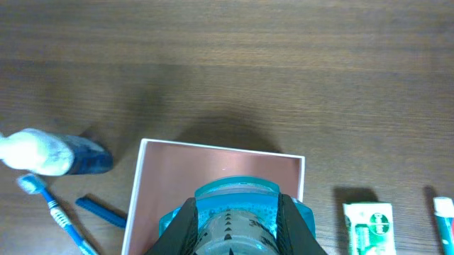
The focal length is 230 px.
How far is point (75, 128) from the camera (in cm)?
38.9
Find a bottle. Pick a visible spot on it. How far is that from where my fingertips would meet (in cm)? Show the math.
Where the fingertips would meet: pixel (224, 211), depth ~ 9.5 cm
Bottle: pixel (52, 154), depth ~ 27.1 cm
Ahead = object depth - fingertip depth = 27.1 - 9.5 = 17.6 cm
Right of the fingertips ~ -20.5 cm
Down from the fingertips ~ -0.2 cm
Distance = sqrt(ahead**2 + right**2 + down**2) = sqrt(17.6**2 + (-20.5)**2 + (-0.2)**2) = 27.0 cm
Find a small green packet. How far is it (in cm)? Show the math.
Position in the image: (367, 215)
Edge pixels: (347, 231), (393, 227)
Size in pixels = sqrt((393 - 347)**2 + (231 - 227)**2) = 46 px
Actual size ~ 5.8 cm
Depth = focal length * actual size / size in pixels = 230 * 5.8 / 46 = 29.0 cm
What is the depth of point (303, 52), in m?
0.38
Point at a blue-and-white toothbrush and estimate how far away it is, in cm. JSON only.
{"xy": [30, 183], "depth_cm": 35.9}
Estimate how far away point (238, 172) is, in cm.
35.7
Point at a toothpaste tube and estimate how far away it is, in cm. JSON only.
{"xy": [440, 199], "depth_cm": 31.4}
